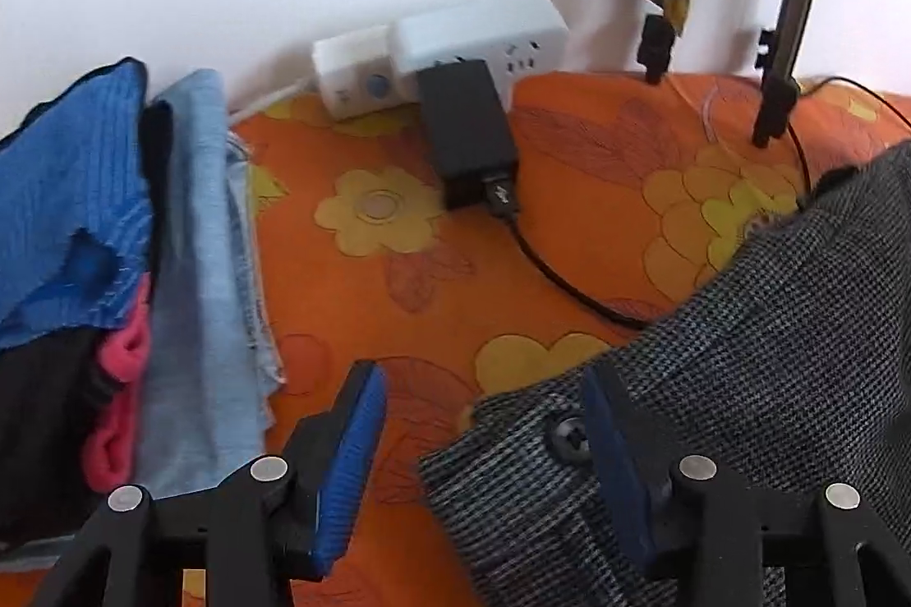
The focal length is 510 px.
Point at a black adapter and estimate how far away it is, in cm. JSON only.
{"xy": [472, 145], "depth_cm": 22.1}
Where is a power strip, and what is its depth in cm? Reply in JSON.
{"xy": [367, 71], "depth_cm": 27.0}
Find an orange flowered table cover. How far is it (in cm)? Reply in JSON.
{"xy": [641, 197], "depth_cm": 25.7}
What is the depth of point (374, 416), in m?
0.104
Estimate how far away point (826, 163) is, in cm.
28.7
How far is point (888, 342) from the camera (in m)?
0.138
